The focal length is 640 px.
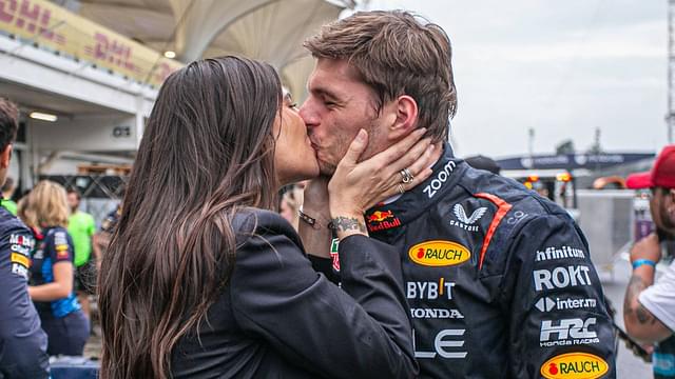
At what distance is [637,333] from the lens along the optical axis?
2.87 meters

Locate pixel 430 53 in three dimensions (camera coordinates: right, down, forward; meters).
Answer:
(0.23, -0.33, 1.55)

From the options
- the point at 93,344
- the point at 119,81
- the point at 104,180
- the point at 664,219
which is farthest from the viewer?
the point at 119,81

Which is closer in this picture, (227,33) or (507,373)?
(507,373)

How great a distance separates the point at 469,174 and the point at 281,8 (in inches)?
928

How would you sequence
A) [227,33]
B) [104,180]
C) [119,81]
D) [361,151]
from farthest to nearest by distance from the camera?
[227,33] > [119,81] > [104,180] > [361,151]

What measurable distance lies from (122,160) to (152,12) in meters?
5.29

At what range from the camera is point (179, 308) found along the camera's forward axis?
4.52 feet

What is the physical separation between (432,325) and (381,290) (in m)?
0.19

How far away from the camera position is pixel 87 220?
7.57 metres

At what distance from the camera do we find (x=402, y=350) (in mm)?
1354

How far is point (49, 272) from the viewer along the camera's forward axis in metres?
4.44

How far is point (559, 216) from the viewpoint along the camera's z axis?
4.75 feet

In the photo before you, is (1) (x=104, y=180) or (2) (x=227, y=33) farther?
(2) (x=227, y=33)

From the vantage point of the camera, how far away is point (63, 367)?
3193mm

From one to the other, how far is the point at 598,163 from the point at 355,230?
28.6 metres

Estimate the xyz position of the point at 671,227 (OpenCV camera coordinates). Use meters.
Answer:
(1.66, 0.19, 3.19)

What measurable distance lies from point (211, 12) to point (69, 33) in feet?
32.7

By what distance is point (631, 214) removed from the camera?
12.8 metres

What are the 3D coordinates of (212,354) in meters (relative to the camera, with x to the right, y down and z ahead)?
(-0.27, 0.35, 1.36)

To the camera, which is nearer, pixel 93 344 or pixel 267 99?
pixel 267 99

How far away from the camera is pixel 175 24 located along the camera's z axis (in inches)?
834

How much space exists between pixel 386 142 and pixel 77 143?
15.7m
